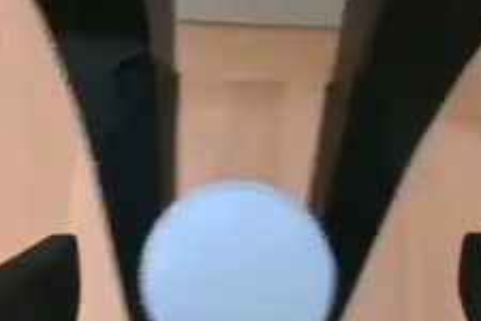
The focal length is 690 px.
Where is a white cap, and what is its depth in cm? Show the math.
Pixel: (236, 270)
Endpoints: (140, 277), (334, 277)
Size in the image = 334 - 140 = 194 px
Real size ≈ 2.7 cm
Distance = focal length · real size / size in the image = 690 · 2.7 / 194 = 9.6 cm
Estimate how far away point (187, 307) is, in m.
0.09
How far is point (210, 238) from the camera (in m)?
0.10
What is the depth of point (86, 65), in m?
0.11
